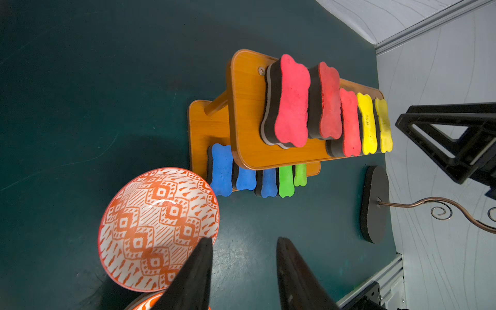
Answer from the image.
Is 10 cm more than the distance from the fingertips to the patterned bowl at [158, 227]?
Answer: No.
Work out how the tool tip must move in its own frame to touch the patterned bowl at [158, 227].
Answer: Left: 10.8 cm, down: 9.0 cm, forward: 8.9 cm.
